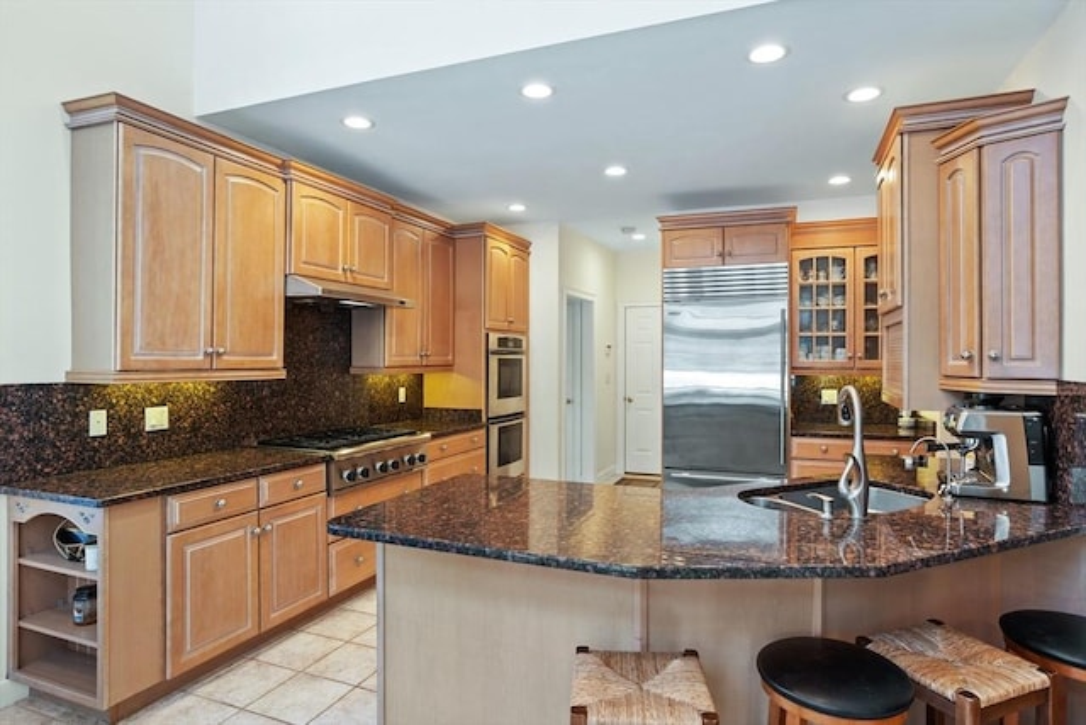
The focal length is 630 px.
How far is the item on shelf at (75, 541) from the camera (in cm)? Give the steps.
Edge pixels: (57, 525), (95, 547)
Actual size: about 17.6 cm
Size in the image = sqrt((95 - 57)^2 + (547 - 525)^2) = 44 px
Depth = focal length * actual size / size in the image = 630 * 17.6 / 44 = 252.0 cm
